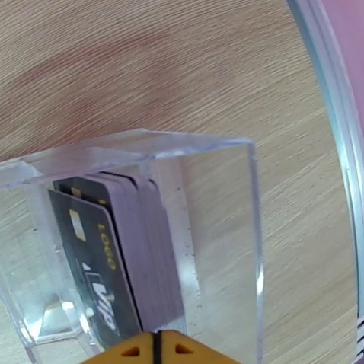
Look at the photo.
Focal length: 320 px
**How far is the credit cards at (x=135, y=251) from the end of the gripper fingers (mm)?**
The credit cards at (x=135, y=251) is 31 millimeters away.

